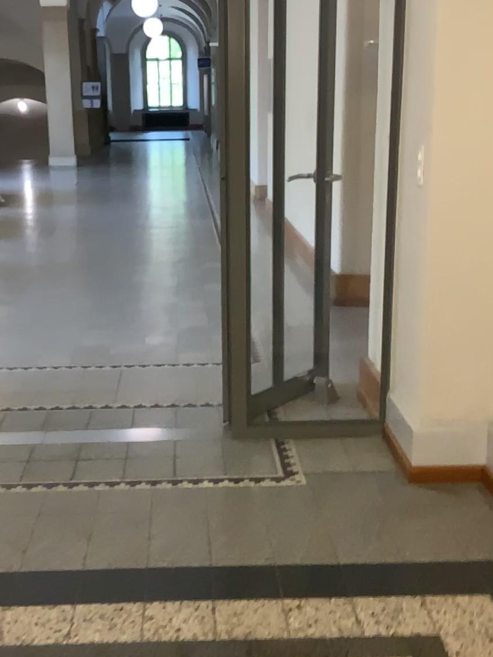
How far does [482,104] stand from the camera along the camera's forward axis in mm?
3259

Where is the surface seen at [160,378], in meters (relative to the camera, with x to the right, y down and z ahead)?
(-0.44, 0.25, 4.72)

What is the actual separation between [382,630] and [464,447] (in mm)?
1157

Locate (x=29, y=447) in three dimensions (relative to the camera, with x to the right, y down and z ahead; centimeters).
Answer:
(-91, 50, 386)

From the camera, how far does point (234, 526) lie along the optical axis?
10.4ft

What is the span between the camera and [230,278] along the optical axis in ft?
12.7

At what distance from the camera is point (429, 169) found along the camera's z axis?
3362mm

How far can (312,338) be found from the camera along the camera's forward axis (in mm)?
4112

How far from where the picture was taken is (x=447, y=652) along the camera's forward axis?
2.48 metres

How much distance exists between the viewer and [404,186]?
367 centimetres

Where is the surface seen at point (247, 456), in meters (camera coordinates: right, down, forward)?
(0.00, 0.52, 3.78)

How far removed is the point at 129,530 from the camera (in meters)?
3.14

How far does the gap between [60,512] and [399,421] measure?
1405 mm

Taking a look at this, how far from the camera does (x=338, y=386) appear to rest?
4.54 metres

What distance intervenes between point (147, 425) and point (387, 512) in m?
1.26
